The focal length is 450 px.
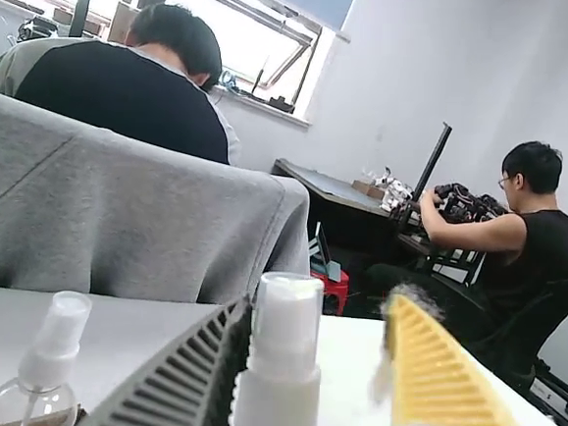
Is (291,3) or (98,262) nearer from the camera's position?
(98,262)

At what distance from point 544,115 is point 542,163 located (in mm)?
1644

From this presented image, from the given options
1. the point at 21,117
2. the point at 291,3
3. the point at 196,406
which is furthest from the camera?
the point at 291,3

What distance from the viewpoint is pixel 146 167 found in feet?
1.464

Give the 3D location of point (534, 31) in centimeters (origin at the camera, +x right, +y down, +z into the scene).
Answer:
(168.6, -122.1, 300.9)

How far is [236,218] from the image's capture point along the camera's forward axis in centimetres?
52.8

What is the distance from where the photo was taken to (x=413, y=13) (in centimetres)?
267.1

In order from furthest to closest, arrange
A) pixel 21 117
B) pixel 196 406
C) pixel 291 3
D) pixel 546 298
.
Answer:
pixel 291 3
pixel 546 298
pixel 21 117
pixel 196 406

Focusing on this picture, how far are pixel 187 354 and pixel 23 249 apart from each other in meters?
0.387

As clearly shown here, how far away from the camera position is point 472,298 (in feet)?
4.977

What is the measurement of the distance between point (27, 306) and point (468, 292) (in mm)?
1471

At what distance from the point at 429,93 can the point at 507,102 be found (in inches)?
23.93

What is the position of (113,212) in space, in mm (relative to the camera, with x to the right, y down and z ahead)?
(-176, -1, 458)

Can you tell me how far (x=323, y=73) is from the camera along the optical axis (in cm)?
257.5

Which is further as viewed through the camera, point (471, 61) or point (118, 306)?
point (471, 61)

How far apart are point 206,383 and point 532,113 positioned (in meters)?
3.337

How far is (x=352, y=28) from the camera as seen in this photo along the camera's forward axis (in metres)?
2.553

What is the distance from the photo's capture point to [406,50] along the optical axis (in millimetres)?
2755

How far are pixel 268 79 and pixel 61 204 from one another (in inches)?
87.84

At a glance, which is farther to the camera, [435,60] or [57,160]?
[435,60]

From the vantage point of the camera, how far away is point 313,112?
8.764ft

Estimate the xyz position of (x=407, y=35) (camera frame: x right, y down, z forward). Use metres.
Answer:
(0.752, -1.078, 2.715)

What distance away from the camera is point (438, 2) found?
2.709 meters
